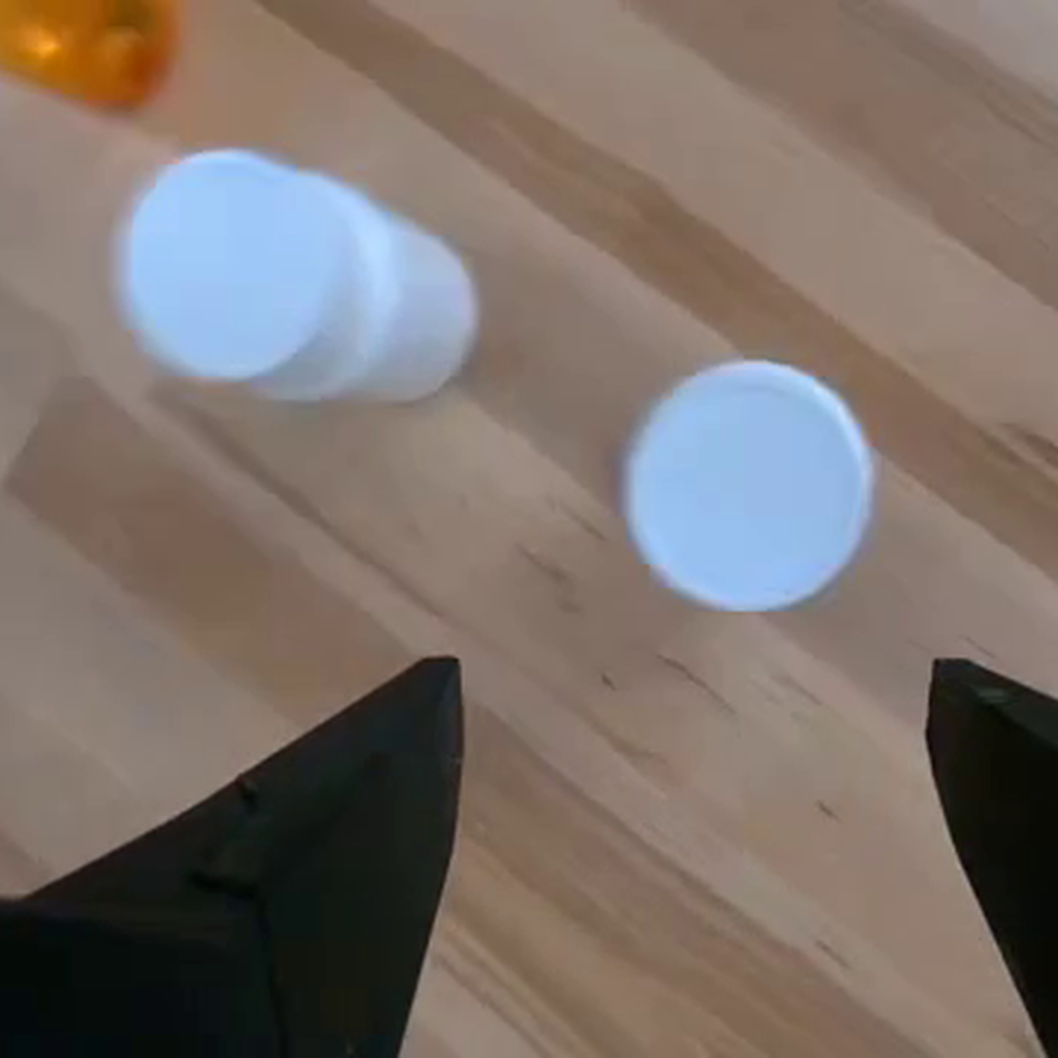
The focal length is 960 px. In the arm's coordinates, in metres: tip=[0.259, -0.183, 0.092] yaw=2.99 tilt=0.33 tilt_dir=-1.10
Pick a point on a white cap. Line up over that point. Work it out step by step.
White cap: at (750, 474)
Where the gripper would land: (734, 636)
Gap right in the image ~ 0.001 m
Gap up in the image ~ 0.023 m
Image right, in the arm's axes = (cos(yaw), sin(yaw)) = (cos(2.99), sin(2.99)) = (-0.989, 0.151)
Image up, in the arm's axes = (-sin(yaw), cos(yaw)) = (-0.151, -0.989)
Move = gap right * image right + gap up * image up = 0.001 * (-0.989, 0.151) + 0.023 * (-0.151, -0.989) = (-0.004, -0.023) m
Goal = tip + move = (0.259, -0.183) + (-0.004, -0.023) = (0.255, -0.206) m
Length of the move = sqrt((-0.004)**2 + (-0.023)**2) = 0.023 m
Lined up to begin with (within 0.02 m)? 0.023 >= 0.02, so no
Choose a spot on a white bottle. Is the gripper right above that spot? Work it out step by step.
White bottle: at (292, 295)
Where the gripper would land: (734, 636)
Gap right in the image ~ -0.068 m
Gap up in the image ~ 0.051 m
Image right, in the arm's axes = (cos(yaw), sin(yaw)) = (cos(2.99), sin(2.99)) = (-0.989, 0.151)
Image up, in the arm's axes = (-sin(yaw), cos(yaw)) = (-0.151, -0.989)
Move = gap right * image right + gap up * image up = -0.068 * (-0.989, 0.151) + 0.051 * (-0.151, -0.989) = (0.060, -0.061) m
Goal = tip + move = (0.259, -0.183) + (0.060, -0.061) = (0.319, -0.244) m
Length of the move = sqrt(0.060**2 + (-0.061)**2) = 0.086 m
Lined up (within 0.02 m)? 0.086 >= 0.02, so no
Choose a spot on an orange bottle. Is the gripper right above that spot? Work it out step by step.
Orange bottle: at (89, 45)
Where the gripper would land: (734, 636)
Gap right in the image ~ -0.138 m
Gap up in the image ~ 0.111 m
Image right, in the arm's axes = (cos(yaw), sin(yaw)) = (cos(2.99), sin(2.99)) = (-0.989, 0.151)
Image up, in the arm's axes = (-sin(yaw), cos(yaw)) = (-0.151, -0.989)
Move = gap right * image right + gap up * image up = -0.138 * (-0.989, 0.151) + 0.111 * (-0.151, -0.989) = (0.120, -0.131) m
Goal = tip + move = (0.259, -0.183) + (0.120, -0.131) = (0.379, -0.314) m
Length of the move = sqrt(0.120**2 + (-0.131)**2) = 0.178 m
Lined up (within 0.02 m)? 0.178 >= 0.02, so no
